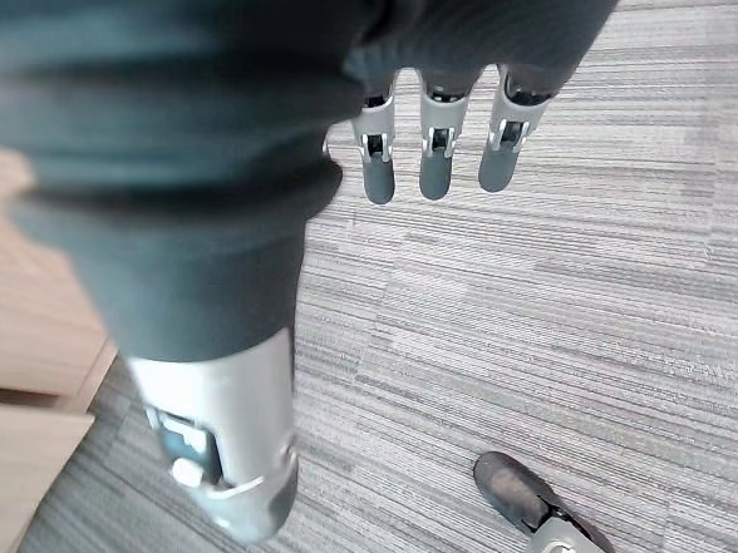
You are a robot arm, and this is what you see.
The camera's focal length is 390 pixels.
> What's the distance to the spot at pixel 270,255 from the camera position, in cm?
6 centimeters.
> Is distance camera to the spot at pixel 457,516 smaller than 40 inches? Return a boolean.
True
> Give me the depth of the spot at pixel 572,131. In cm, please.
67 centimeters.
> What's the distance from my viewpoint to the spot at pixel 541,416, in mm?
530 millimeters.
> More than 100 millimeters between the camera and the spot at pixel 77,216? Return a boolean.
False
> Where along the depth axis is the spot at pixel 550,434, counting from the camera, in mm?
518 millimeters.
